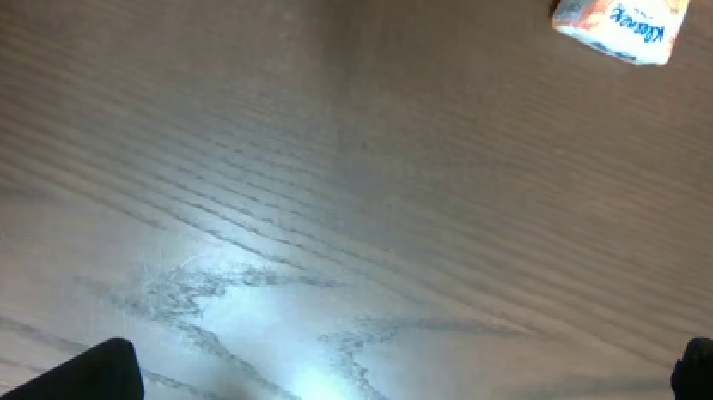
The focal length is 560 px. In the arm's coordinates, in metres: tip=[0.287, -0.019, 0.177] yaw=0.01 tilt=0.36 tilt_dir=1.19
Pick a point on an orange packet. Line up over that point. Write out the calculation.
Orange packet: pixel (622, 9)
Spot straight below the gripper: (345, 197)
Offset right in the image ≈ 0.123 m
Offset up in the image ≈ 0.090 m
Image right, in the arm's axes = (cos(yaw), sin(yaw)) = (cos(0.01), sin(0.01)) = (1.000, 0.010)
Image up, in the arm's axes = (-sin(yaw), cos(yaw)) = (-0.010, 1.000)
Move = offset right · image right + offset up · image up = 0.123 · (1.000, 0.010) + 0.090 · (-0.010, 1.000) = (0.122, 0.091) m
Target = tip + move = (0.287, -0.019) + (0.122, 0.091) = (0.409, 0.072) m
Distance to move = √(0.122² + 0.091²) = 0.152 m
Already lined up (within 0.02 m)? 0.152 ≥ 0.02, so no
